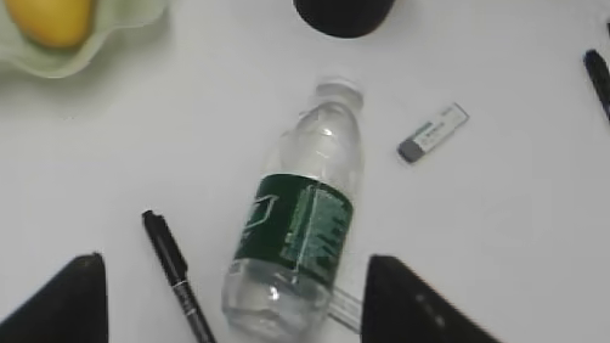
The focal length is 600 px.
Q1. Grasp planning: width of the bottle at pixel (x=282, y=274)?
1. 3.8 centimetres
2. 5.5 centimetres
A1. 2.

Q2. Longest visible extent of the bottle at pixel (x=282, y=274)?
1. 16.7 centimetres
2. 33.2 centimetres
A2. 1.

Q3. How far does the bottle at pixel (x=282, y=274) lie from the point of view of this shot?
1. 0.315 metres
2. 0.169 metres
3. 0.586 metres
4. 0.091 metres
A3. 1.

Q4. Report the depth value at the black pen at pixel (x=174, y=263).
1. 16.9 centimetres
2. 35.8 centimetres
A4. 2.

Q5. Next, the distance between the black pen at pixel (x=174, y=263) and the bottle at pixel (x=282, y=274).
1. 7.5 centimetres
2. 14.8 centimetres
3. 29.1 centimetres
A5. 1.

